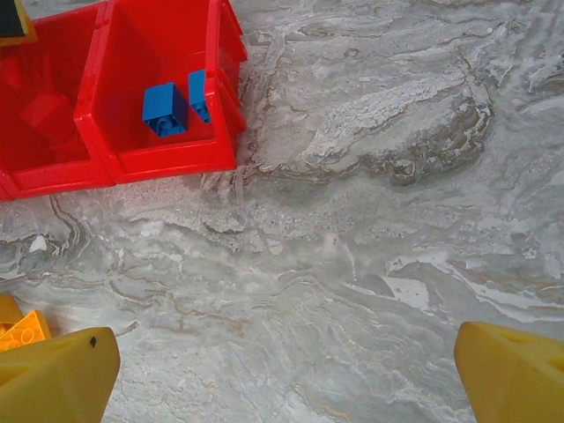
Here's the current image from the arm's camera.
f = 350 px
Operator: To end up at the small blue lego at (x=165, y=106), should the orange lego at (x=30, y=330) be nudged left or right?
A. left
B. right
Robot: B.
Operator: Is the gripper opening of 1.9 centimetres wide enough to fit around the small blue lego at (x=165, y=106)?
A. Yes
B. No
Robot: B.
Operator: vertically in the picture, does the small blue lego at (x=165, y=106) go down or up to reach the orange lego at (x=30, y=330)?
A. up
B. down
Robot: B.
